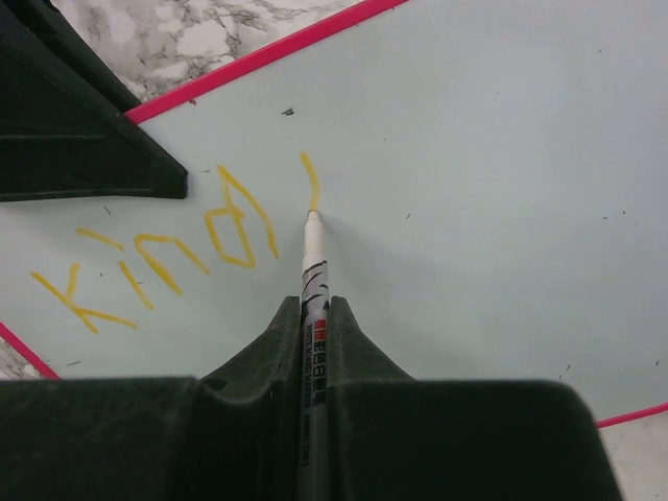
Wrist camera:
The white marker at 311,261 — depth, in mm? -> ~155mm
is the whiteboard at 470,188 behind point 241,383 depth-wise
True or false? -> True
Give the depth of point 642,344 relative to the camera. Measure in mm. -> ~229mm
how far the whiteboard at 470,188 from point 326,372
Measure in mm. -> ~112mm
